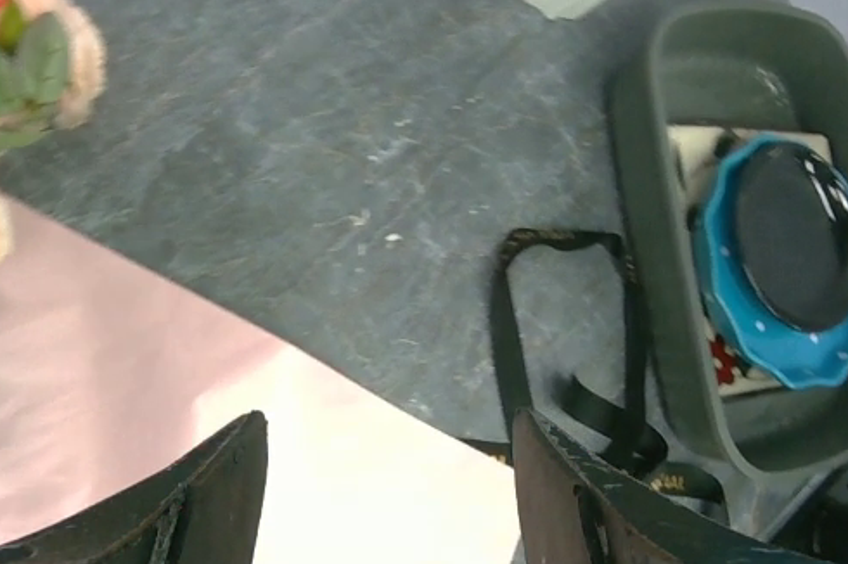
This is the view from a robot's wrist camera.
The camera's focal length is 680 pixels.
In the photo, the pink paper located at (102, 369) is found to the left of the gripper.
